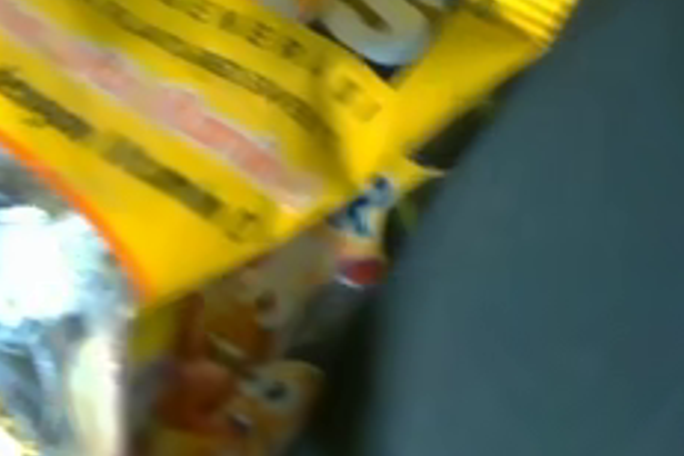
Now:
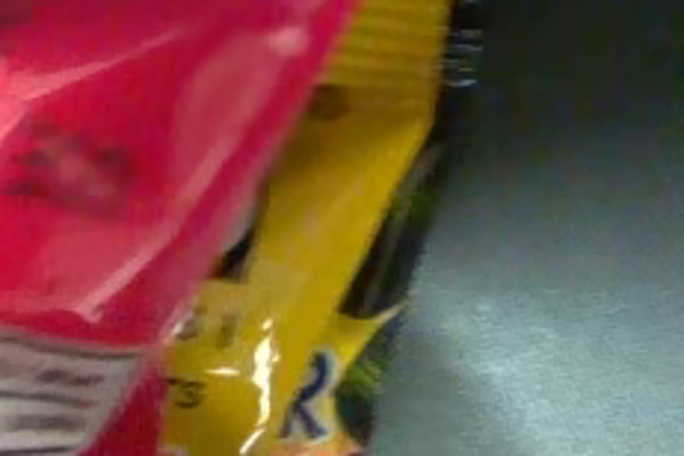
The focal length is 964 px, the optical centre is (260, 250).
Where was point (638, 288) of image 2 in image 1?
[559, 212]
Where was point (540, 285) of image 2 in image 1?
[497, 187]
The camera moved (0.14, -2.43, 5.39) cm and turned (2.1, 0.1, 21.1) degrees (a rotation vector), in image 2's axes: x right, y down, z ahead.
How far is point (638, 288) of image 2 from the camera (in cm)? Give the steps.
Match in image 1: (559, 212)
Lens distortion: small
Without the rotation = (559, 212) rotated by (-2.1, -0.1, -21.1) degrees = (529, 142)
Parallax in y = 142 - 288 = -146 px
Pixels from centre = 142 - 250 = -108 px
Depth = (focal length · move down - pixels from centre · move ahead) / parallax = (964 · (-2.43) - (-108) · 5.39) / (-146) = (-2342.52 - (-582.12)) / (-146) = -1760.4 / (-146) = 12.1 cm
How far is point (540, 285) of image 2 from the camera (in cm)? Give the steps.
Match in image 1: (497, 187)
Lens distortion: small
Without the rotation = (497, 187) rotated by (-2.1, -0.1, -21.1) degrees = (462, 141)
Parallax in y = 141 - 285 = -144 px
Pixels from centre = 141 - 250 = -109 px
Depth = (focal length · move down - pixels from centre · move ahead) / parallax = (964 · (-2.43) - (-109) · 5.39) / (-144) = (-2342.52 - (-587.51)) / (-144) = -1755.01 / (-144) = 12.2 cm
